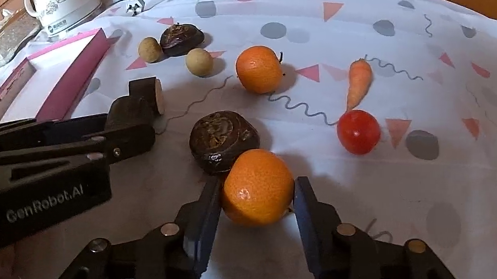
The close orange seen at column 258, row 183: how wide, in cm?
around 3.2 cm
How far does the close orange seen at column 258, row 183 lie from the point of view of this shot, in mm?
around 106 mm
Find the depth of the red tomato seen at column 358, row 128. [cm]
around 14.5 cm
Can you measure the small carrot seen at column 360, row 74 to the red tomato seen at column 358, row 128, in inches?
around 2.7 in
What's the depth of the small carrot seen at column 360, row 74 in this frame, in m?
around 0.194 m
